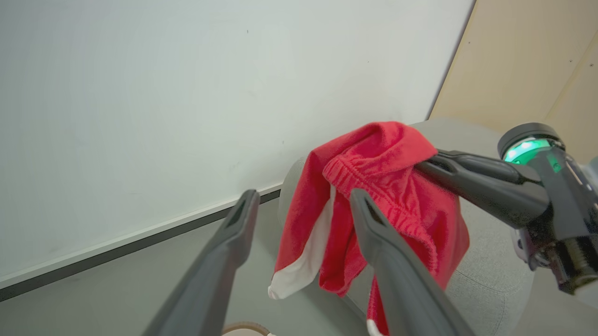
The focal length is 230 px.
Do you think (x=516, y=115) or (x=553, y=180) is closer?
(x=553, y=180)

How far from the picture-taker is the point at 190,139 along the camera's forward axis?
2.076ft

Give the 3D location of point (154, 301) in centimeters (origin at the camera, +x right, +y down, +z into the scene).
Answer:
(-37.5, 31.9, 57.2)

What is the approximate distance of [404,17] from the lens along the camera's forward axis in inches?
37.70

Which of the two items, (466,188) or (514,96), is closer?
(466,188)

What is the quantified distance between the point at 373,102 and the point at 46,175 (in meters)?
1.176

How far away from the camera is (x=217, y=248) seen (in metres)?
0.075

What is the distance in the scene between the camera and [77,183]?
1.655ft

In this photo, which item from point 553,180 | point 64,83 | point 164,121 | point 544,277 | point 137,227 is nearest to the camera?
point 553,180

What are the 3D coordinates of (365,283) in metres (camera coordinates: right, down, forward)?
(0.134, 0.220, 0.471)

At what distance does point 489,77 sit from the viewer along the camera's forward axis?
1.244 metres

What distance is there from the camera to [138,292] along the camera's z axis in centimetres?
58.4

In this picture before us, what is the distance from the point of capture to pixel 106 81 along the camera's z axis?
45.8cm

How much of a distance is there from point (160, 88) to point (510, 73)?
1645 mm

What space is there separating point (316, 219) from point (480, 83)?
63.73 inches

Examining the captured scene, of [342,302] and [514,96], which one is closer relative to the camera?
[342,302]

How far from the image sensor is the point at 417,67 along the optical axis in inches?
48.77

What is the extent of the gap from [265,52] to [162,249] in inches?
26.76

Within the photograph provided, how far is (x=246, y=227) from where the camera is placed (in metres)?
0.088

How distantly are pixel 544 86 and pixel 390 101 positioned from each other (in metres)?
0.813

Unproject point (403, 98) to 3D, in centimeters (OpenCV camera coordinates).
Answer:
(58.8, -45.7, 129.9)

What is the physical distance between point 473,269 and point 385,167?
1.245 ft

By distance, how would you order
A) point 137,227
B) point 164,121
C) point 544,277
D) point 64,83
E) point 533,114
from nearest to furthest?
point 64,83 → point 164,121 → point 137,227 → point 544,277 → point 533,114
